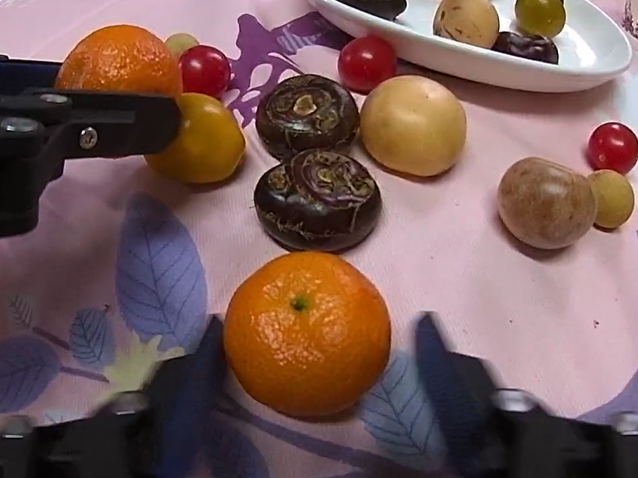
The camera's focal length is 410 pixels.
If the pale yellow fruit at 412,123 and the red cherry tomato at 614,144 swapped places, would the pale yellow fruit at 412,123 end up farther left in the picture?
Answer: no
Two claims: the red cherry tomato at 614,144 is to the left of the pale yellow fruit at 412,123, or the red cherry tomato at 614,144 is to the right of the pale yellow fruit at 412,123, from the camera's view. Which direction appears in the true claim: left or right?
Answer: right
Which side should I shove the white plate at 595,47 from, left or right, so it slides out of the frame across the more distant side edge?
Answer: right
